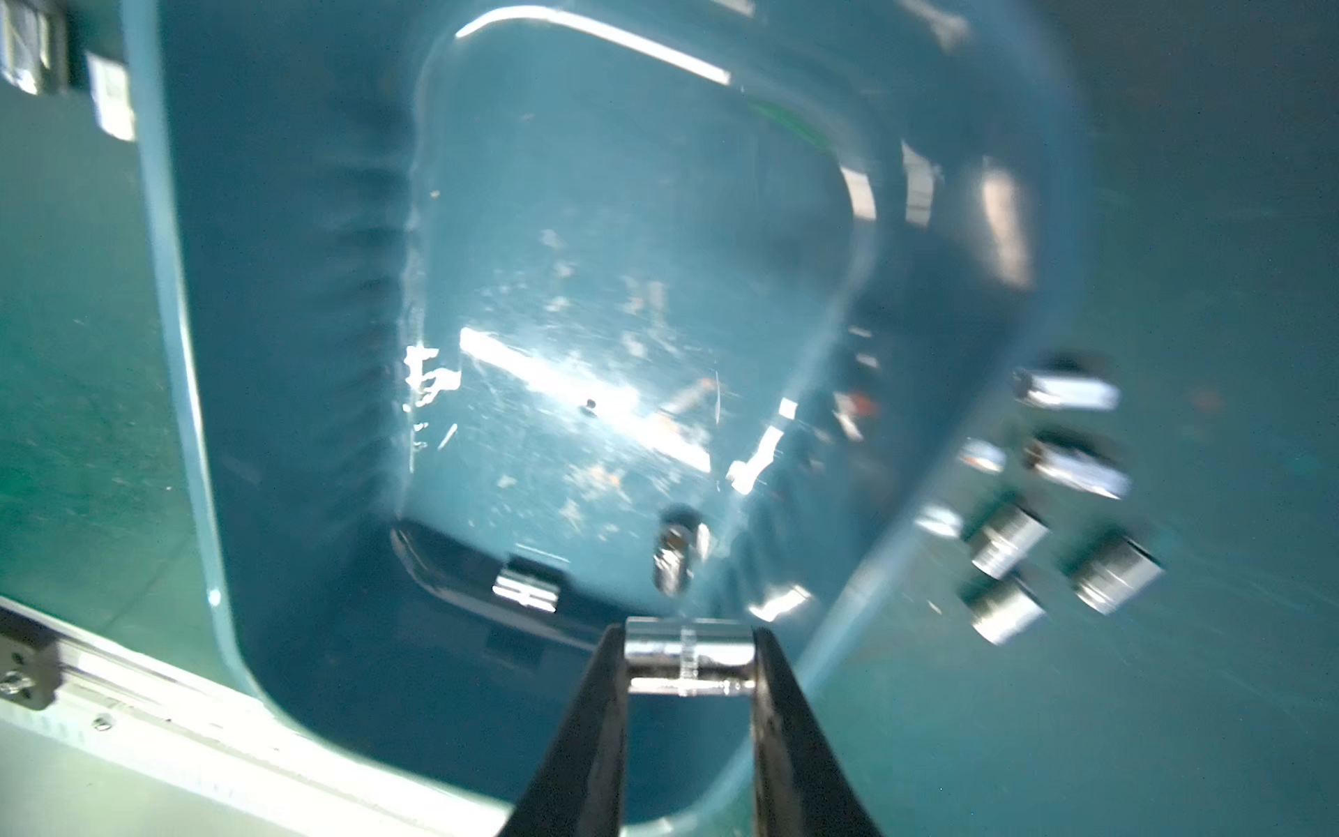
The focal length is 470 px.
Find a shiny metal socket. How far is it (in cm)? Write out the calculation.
Location: (1011, 533)
Endpoints: (978, 568), (1030, 513)
Span in the image = √((1030 − 978)² + (568 − 513)²) = 76 px
Real span ≈ 2.6 cm
Depth = focal length × real span ÷ span in the image = 470 × 2.6 ÷ 76 = 16.1 cm
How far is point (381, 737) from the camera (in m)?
0.169
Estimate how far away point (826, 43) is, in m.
0.123
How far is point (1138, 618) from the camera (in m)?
0.190
